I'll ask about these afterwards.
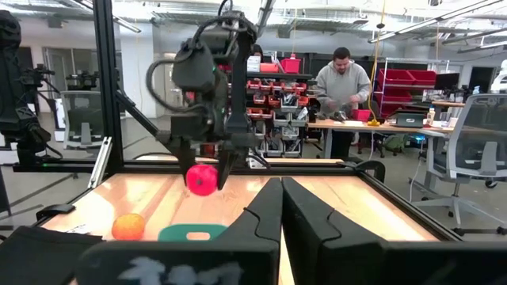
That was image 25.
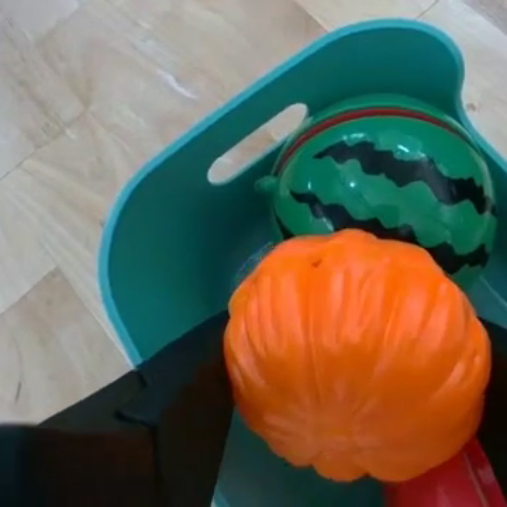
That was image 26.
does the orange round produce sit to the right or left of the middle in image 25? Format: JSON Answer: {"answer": "left"}
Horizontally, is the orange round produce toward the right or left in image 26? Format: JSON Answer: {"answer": "right"}
